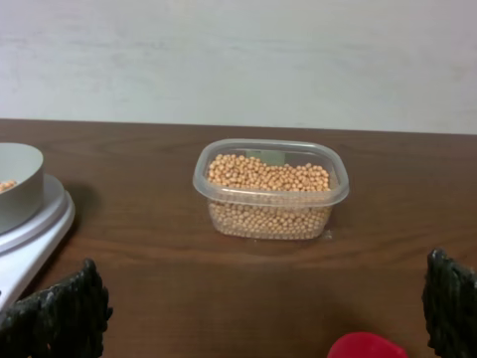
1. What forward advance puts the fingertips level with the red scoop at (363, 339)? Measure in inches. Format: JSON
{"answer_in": 3.3}
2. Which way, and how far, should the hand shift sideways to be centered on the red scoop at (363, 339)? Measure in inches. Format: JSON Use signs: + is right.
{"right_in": 2.9}
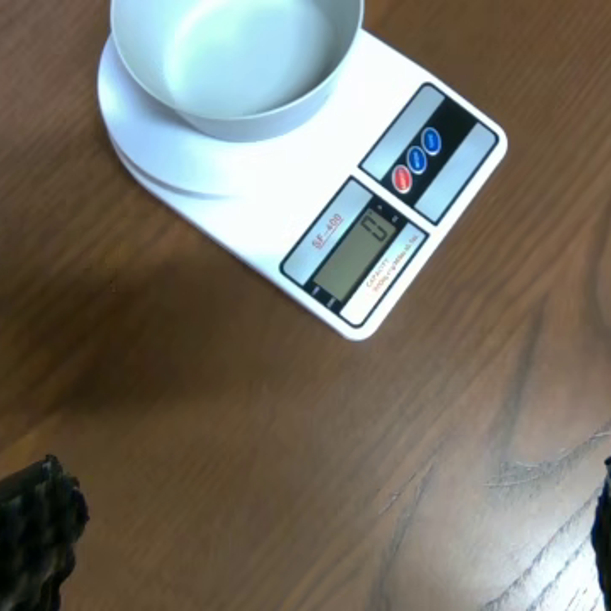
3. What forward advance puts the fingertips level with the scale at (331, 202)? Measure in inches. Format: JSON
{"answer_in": 8.9}
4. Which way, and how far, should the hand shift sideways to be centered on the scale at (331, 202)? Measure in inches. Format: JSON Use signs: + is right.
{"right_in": -0.2}
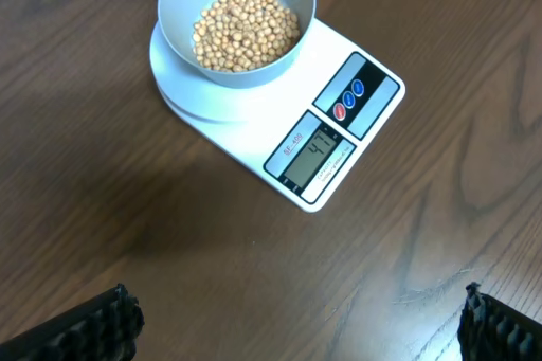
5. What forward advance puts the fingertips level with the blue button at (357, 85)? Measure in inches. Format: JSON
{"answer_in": 10.0}
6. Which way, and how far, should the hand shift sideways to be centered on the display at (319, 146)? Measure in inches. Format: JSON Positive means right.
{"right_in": 0.6}
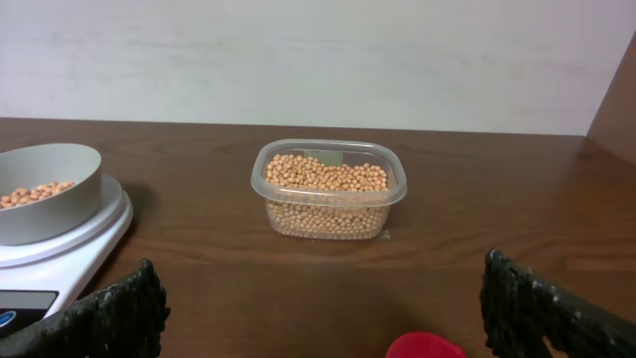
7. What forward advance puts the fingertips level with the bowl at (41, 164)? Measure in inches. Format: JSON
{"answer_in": 9.2}
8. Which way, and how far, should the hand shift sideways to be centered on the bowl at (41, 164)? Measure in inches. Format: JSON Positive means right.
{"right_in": -11.3}
